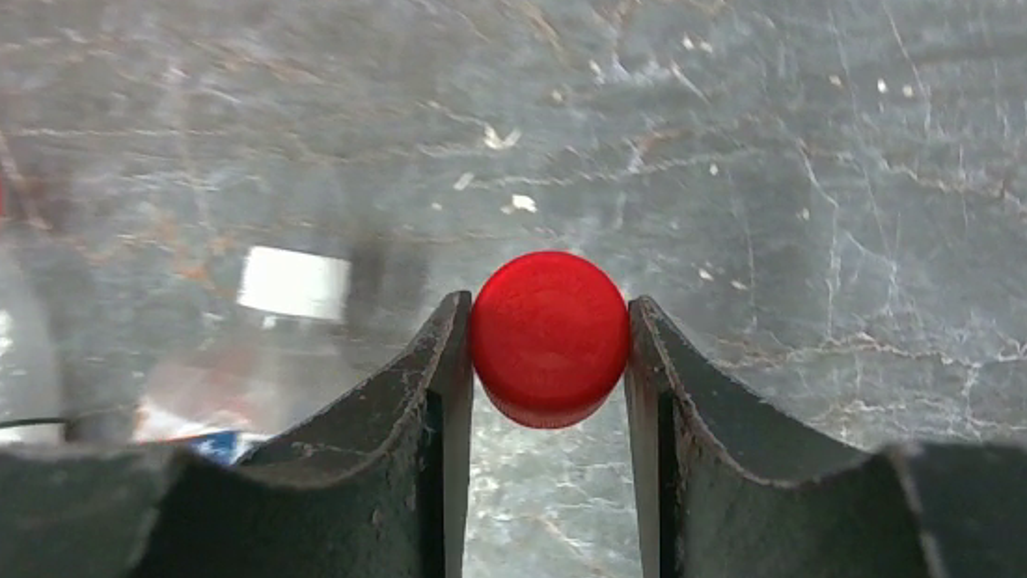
Prompt: After rotating the image 180 degrees, does the red cap at pixel 550,323 appear to the left of the white cap at pixel 286,282?
A: no B: yes
Response: B

Prompt: Of left or right, which half of the picture contains the bottle at pixel 222,398?
A: right B: left
Response: B

Prompt: To put the bottle at pixel 222,398 on the opposite side of the red cap at pixel 550,323 in the camera's view, should it be moved right or left?
A: right B: left
Response: A

Prompt: Would the red cap at pixel 550,323 lead if the white cap at pixel 286,282 and the red cap at pixel 550,323 got reeled in toward the camera together?
A: no B: yes
Response: B

